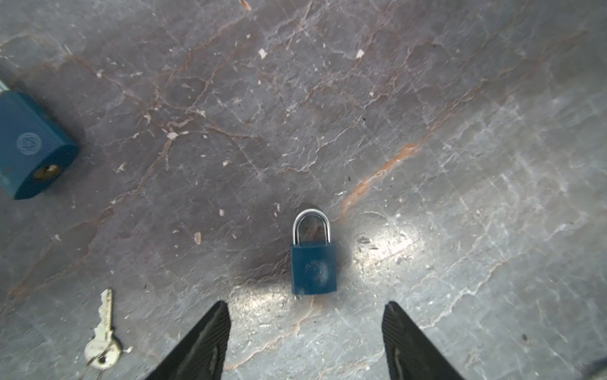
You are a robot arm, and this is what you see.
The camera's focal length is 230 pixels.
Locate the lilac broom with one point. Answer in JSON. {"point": null}
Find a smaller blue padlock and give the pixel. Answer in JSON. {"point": [314, 270]}
